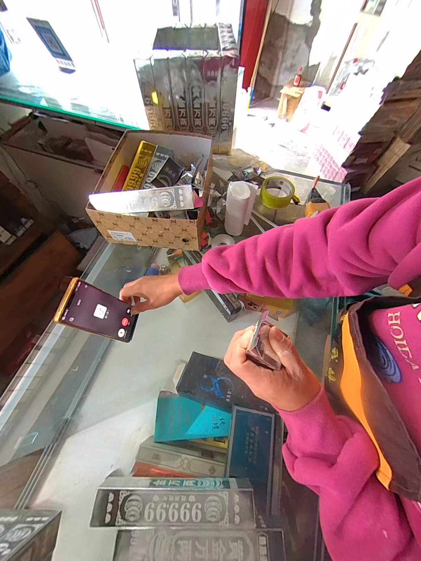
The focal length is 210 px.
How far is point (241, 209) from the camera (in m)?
0.49
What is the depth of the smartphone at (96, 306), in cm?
37.8
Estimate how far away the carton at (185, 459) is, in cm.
50.2
